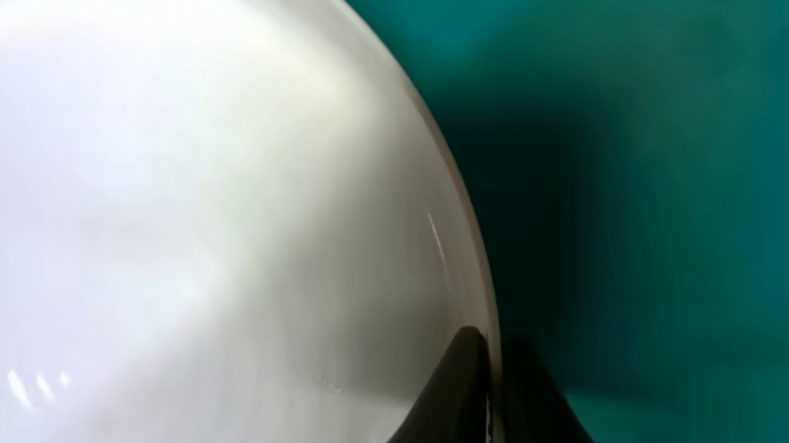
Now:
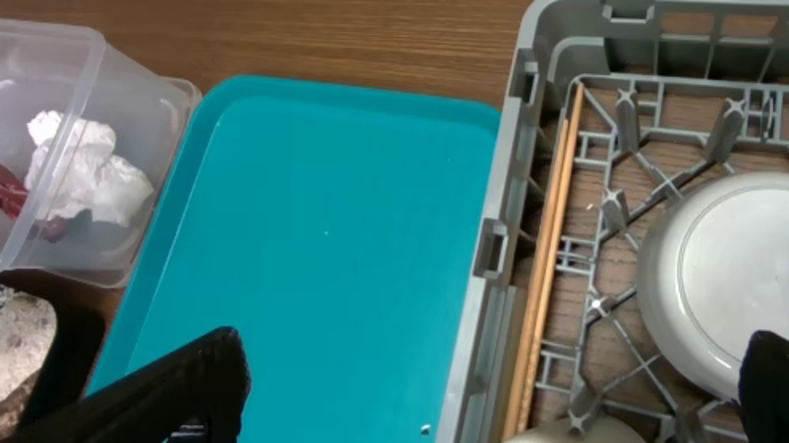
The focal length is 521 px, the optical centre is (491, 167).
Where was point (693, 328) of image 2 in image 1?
out of view
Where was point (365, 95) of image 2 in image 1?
out of view
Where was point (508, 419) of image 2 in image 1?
out of view
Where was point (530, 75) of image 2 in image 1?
out of view
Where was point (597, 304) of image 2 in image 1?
out of view
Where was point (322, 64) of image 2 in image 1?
out of view
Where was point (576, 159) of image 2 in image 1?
out of view
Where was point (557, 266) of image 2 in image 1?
out of view
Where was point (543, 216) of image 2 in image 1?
out of view
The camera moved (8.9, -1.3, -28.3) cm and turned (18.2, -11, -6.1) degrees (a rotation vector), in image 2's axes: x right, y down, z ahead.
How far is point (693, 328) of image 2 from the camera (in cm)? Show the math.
Same point in image 1: out of view, so can't triangulate
Depth ≈ 22.7 cm
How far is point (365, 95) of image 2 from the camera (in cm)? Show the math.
Same point in image 1: out of view, so can't triangulate
Depth ≈ 41.2 cm
